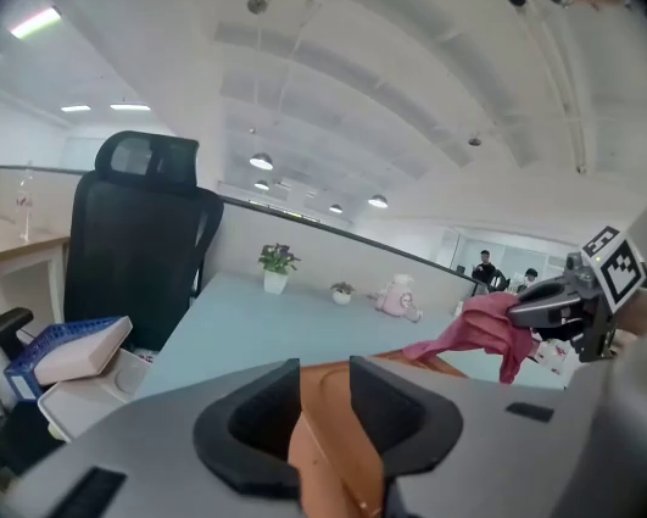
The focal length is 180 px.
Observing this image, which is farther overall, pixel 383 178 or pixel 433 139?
pixel 383 178

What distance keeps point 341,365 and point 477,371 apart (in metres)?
0.464

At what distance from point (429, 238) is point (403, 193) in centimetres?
161.3

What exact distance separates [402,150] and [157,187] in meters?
4.611

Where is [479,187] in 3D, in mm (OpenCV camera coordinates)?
(3303, -1551, 3089)

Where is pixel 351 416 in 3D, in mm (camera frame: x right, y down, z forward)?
(24, 135, 128)

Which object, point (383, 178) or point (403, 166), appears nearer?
point (403, 166)

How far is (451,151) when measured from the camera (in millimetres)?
3161

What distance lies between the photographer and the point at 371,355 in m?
0.362

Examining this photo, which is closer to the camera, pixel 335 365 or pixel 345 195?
pixel 335 365

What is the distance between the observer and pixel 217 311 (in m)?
0.349

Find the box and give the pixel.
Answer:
(339, 468)

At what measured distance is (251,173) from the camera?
5291mm

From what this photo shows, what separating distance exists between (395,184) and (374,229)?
1558 millimetres

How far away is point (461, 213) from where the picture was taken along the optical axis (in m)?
3.466

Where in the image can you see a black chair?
(137, 243)

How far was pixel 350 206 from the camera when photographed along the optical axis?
6.186 meters

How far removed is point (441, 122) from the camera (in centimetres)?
260.0

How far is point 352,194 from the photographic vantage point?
5923mm
